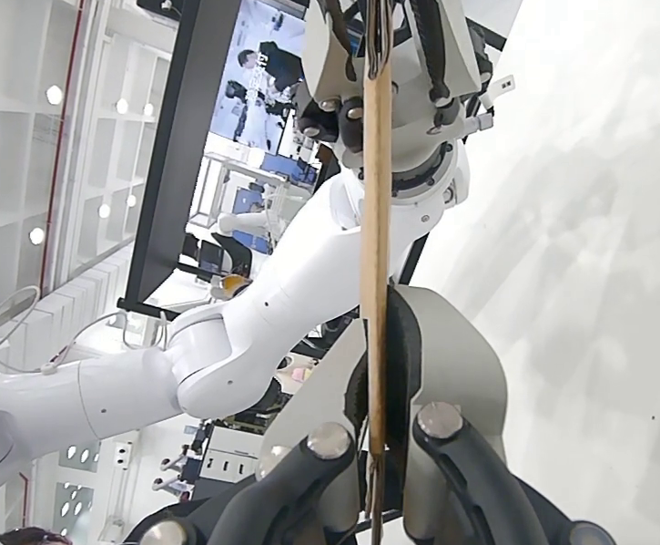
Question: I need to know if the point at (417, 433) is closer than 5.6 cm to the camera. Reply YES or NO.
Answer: NO

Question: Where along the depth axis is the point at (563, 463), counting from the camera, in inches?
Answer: 10

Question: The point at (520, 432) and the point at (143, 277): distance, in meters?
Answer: 0.82

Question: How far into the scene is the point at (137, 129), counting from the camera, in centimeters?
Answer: 535

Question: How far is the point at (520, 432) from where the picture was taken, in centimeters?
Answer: 31

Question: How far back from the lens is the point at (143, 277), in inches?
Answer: 37

